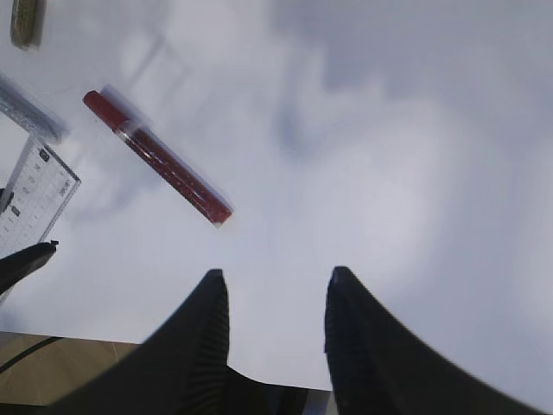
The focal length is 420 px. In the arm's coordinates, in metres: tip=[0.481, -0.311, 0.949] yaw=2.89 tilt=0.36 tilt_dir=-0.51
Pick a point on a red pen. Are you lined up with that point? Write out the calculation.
Red pen: at (135, 136)
Going straight down, the gripper lands at: (355, 154)
Offset right in the image: about -0.150 m
Offset up in the image: about 0.002 m
Image right, in the arm's axes = (cos(yaw), sin(yaw)) = (cos(2.89), sin(2.89)) = (-0.969, 0.249)
Image up, in the arm's axes = (-sin(yaw), cos(yaw)) = (-0.249, -0.969)
Move = offset right * image right + offset up * image up = -0.150 * (-0.969, 0.249) + 0.002 * (-0.249, -0.969) = (0.145, -0.039) m
Target = tip + move = (0.481, -0.311) + (0.145, -0.039) = (0.626, -0.350) m
Length of the move = sqrt(0.145^2 + (-0.039)^2) = 0.150 m
Lined up (within 0.02 m)? 0.150 >= 0.02, so no
